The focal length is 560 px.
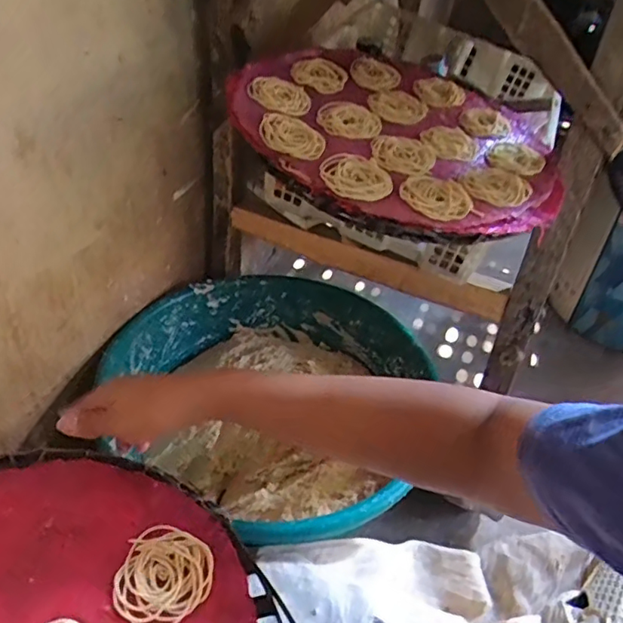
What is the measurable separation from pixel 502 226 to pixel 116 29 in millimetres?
443

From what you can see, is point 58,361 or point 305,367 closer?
point 58,361

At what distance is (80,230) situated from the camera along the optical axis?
24.98 inches

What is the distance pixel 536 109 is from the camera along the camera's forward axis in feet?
2.629

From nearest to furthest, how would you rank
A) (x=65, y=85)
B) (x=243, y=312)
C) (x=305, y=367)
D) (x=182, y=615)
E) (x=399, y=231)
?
(x=182, y=615) < (x=399, y=231) < (x=65, y=85) < (x=305, y=367) < (x=243, y=312)

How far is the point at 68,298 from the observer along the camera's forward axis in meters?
0.649

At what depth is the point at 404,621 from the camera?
0.491 m

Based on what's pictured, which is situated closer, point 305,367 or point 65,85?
point 65,85

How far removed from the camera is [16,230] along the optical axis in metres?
0.552

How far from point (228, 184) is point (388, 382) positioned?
1.591ft

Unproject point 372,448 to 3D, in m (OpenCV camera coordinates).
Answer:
(0.046, 0.103, 0.422)

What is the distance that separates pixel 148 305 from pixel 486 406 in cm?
53.5

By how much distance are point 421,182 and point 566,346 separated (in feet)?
2.102

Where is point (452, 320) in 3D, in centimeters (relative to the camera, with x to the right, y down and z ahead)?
(27.0, 1.7, 107.3)

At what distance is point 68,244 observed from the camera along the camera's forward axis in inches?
24.63

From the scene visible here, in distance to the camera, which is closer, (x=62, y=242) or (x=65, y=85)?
(x=65, y=85)

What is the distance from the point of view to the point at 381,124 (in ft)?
1.965

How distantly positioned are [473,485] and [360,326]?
0.474 m

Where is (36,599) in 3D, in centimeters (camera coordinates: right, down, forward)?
(-19.2, 20.1, 39.0)

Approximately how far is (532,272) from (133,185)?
51.8cm

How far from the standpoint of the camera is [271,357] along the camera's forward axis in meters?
0.826

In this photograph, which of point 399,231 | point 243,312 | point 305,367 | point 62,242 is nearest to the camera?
point 399,231

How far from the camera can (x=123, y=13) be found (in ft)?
1.918
